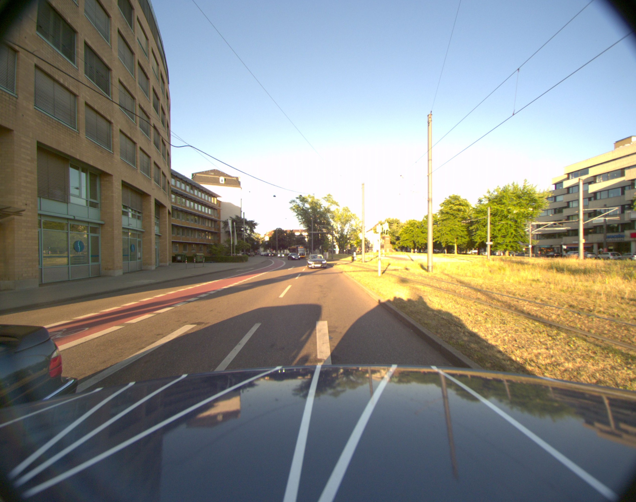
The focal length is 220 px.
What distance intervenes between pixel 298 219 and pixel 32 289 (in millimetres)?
59660

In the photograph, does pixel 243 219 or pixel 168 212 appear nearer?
pixel 168 212

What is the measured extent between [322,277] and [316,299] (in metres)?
6.60

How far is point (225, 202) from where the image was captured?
62448 mm

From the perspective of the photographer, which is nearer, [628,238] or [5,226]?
[5,226]

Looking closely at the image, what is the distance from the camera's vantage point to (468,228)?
5747cm

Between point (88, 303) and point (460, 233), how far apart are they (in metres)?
65.9

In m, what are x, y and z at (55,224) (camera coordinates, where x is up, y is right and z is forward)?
(1.60, -14.60, 12.37)

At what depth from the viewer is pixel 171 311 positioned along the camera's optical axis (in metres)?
6.87

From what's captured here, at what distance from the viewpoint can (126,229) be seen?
17.4 metres

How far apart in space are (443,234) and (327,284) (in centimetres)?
5927

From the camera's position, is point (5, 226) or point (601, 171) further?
point (601, 171)

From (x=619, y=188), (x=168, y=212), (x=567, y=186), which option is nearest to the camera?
(x=168, y=212)

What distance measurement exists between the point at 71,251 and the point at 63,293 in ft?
14.8

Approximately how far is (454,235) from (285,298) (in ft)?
203

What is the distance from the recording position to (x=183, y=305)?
759 centimetres

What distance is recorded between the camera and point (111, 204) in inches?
585

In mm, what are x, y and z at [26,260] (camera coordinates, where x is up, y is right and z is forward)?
(-315, -12902, 9843)

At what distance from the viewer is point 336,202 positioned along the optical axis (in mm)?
71854

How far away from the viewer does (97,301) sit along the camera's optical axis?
8.96m

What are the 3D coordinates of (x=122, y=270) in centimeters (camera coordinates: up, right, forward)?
(-123, -1389, 1573)

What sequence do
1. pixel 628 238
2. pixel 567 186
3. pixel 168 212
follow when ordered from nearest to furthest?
1. pixel 168 212
2. pixel 628 238
3. pixel 567 186

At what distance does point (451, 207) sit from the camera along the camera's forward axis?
5703 centimetres
